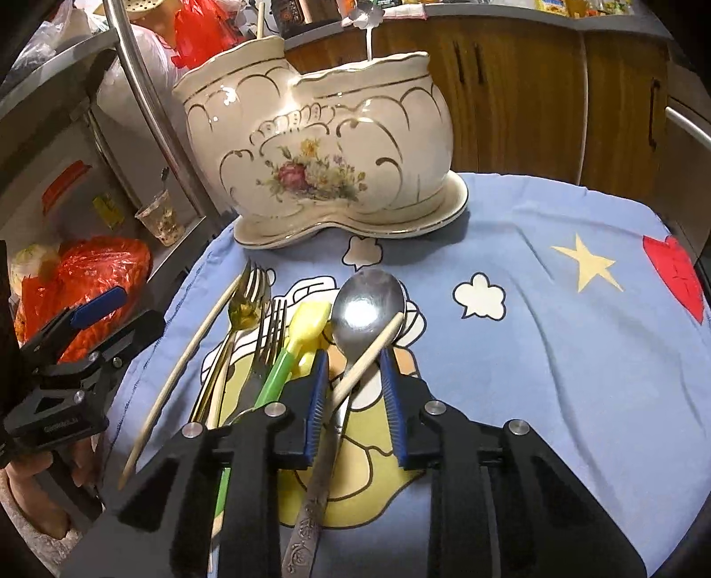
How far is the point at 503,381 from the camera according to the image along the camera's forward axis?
4.16 inches

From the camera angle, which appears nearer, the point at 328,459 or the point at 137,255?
the point at 328,459

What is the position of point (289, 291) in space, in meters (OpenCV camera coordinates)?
(-0.041, 0.000, 0.179)

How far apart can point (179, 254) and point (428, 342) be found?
0.44 m

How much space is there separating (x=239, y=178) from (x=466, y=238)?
149 mm

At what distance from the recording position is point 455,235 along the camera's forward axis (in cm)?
17.0

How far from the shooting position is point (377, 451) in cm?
10.2

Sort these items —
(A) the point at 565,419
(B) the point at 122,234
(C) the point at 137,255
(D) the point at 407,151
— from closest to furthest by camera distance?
(A) the point at 565,419, (D) the point at 407,151, (C) the point at 137,255, (B) the point at 122,234

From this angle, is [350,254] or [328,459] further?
[350,254]

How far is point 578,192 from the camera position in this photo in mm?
164

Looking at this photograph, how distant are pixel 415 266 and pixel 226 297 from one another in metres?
0.14

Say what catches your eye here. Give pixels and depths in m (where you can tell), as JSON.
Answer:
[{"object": "gold fork", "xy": [246, 301], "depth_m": 0.174}, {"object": "cream two-pot ceramic holder", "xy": [320, 134], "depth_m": 0.124}, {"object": "silver fork", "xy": [271, 329], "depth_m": 0.161}, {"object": "steel spoon", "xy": [369, 301], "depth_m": 0.138}, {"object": "flower-topped spoon", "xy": [367, 13]}, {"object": "yellow-green spoon", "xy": [307, 324], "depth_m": 0.136}]

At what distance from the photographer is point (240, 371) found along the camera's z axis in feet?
0.48

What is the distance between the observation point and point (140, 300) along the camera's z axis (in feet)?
1.09

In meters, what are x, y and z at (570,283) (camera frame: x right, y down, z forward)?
(0.127, -0.005, 0.121)

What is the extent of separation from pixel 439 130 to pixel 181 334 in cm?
21.9

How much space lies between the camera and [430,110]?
113mm

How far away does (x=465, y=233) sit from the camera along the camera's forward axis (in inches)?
6.66
